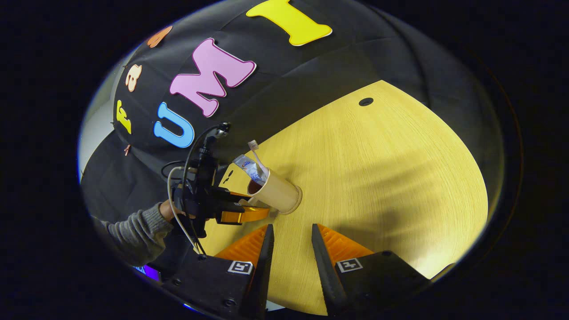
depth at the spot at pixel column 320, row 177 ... 315 mm
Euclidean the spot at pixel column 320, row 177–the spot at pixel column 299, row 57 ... 449 mm
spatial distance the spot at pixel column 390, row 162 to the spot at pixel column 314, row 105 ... 441 mm
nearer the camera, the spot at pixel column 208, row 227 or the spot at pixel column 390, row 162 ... the spot at pixel column 390, row 162
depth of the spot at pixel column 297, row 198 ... 313 mm
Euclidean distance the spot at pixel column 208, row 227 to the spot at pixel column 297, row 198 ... 589 mm
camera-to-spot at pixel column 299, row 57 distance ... 355 mm
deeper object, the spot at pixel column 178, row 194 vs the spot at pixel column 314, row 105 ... the spot at pixel column 314, row 105
